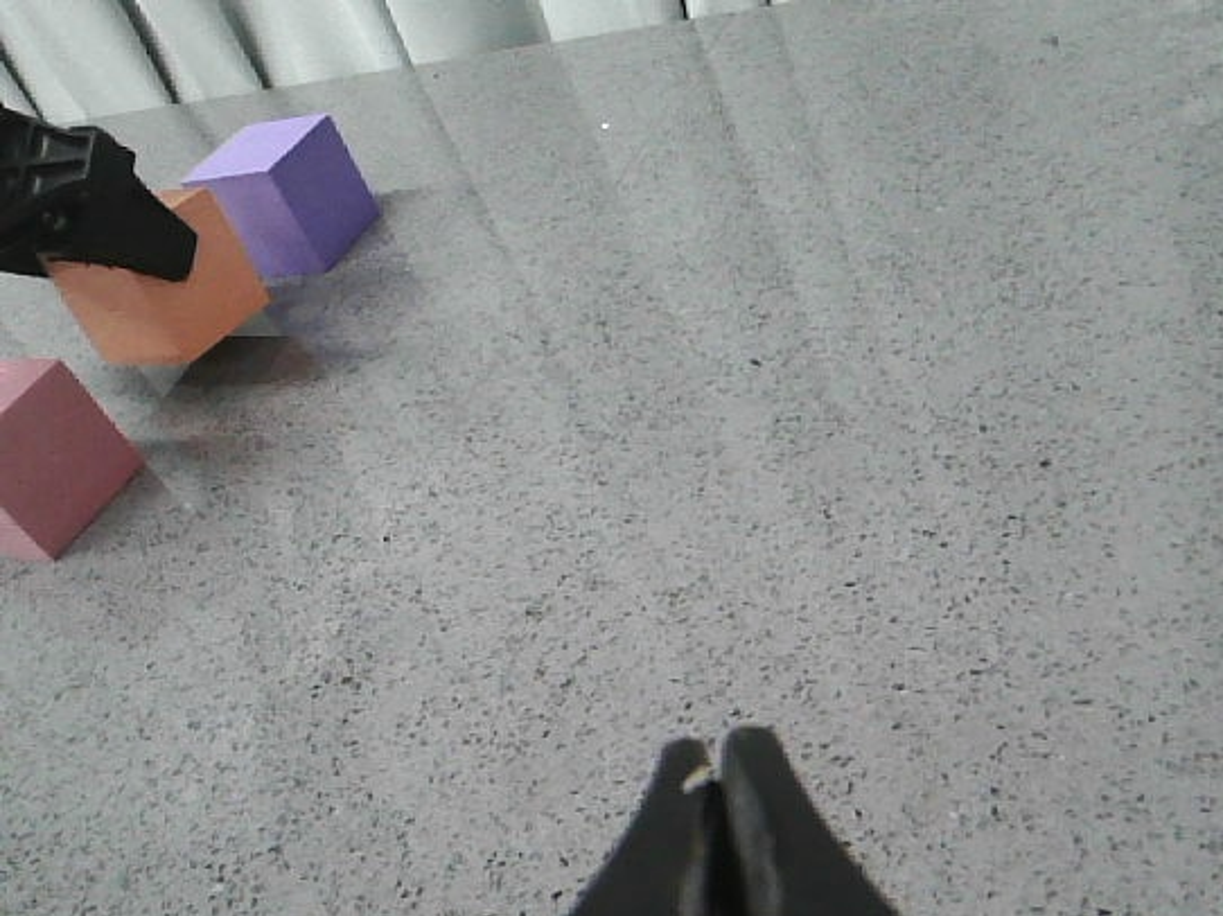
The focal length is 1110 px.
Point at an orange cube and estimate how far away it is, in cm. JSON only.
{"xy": [138, 316], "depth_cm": 49.6}
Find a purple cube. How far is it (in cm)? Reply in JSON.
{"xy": [294, 192], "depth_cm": 56.6}
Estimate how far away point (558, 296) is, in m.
0.505
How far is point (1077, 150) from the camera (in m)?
0.472
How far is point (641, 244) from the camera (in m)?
0.518
